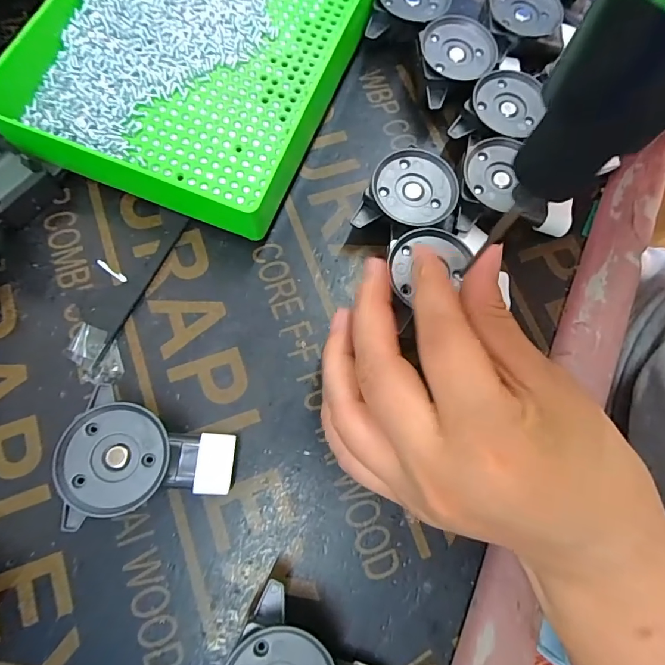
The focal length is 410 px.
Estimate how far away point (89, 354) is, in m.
0.199
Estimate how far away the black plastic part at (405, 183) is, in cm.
21.7
